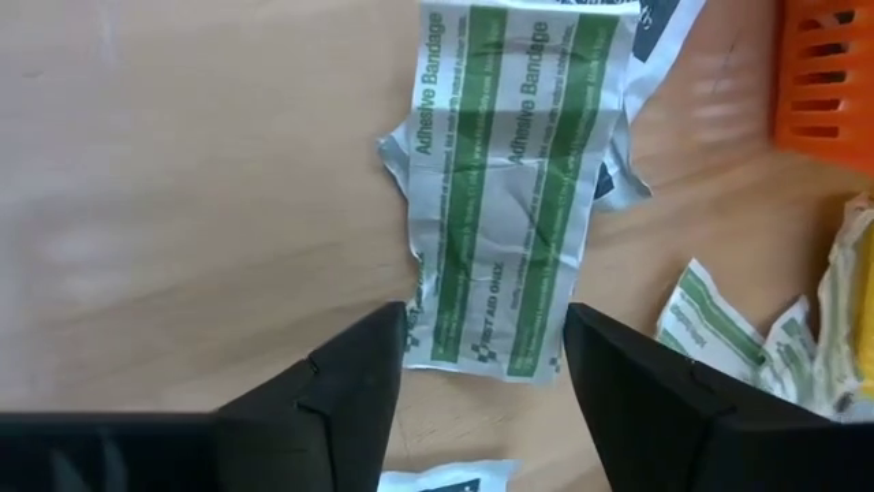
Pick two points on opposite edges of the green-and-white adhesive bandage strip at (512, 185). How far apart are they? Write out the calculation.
True size ≈ 3.6 cm
Opposite edges: (410, 175), (593, 194)
Size in the image = √((593 − 410)² + (194 − 175)²) = 184 px
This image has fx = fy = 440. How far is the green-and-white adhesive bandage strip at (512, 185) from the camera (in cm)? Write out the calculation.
Depth = focal length × true size ÷ size in the image = 440 × 3.6 ÷ 184 = 8.6 cm
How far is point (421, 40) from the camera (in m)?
0.08
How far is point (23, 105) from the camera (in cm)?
6.5
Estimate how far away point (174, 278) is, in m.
0.08
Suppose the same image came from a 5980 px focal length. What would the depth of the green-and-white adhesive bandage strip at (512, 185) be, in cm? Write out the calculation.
Depth = focal length × true size ÷ size in the image = 5980 × 3.6 ÷ 184 = 117.0 cm
